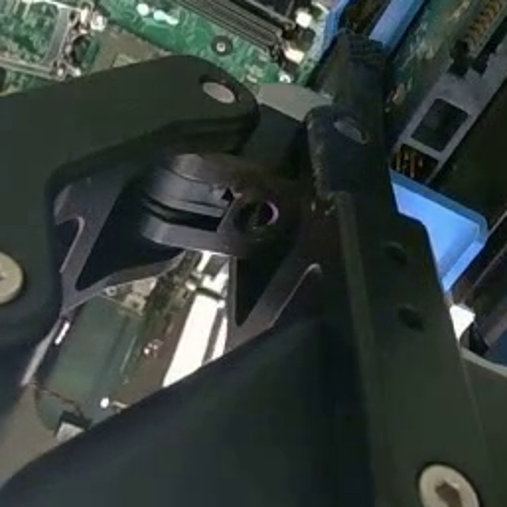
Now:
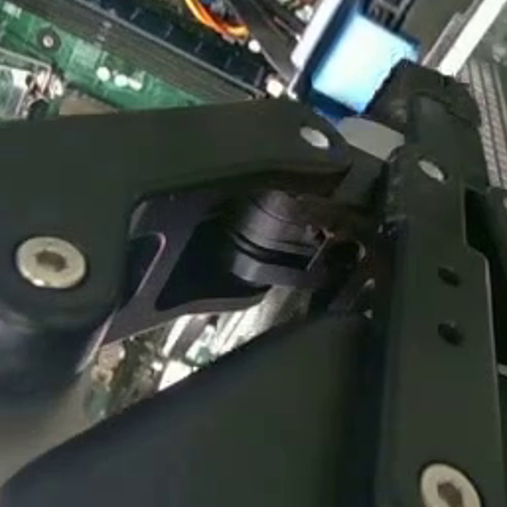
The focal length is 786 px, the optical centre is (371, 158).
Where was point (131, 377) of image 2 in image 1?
[165, 299]
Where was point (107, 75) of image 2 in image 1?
[146, 11]
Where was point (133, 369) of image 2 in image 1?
[167, 291]
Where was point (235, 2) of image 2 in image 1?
out of view
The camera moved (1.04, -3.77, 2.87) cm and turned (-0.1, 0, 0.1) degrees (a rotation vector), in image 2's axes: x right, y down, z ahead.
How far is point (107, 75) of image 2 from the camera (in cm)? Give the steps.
In image 1: (146, 11)
Lens distortion: small
Without the rotation = (146, 11) rotated by (0.1, 0, -0.1) degrees = (146, 10)
Disparity in y = 10 - 75 = -65 px
Pixels from centre = 10 - 158 = -148 px
Depth = (focal length * move down - pixels from centre * move ahead) / disparity = (786 * (-3.77) - (-148) * 2.87) / (-65) = (-2963.22 - (-424.76)) / (-65) = -2538.46 / (-65) = 39.1 cm
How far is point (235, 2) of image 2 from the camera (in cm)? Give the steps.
In image 1: out of view, so can't triangulate
Depth by eye ~ 30.2 cm
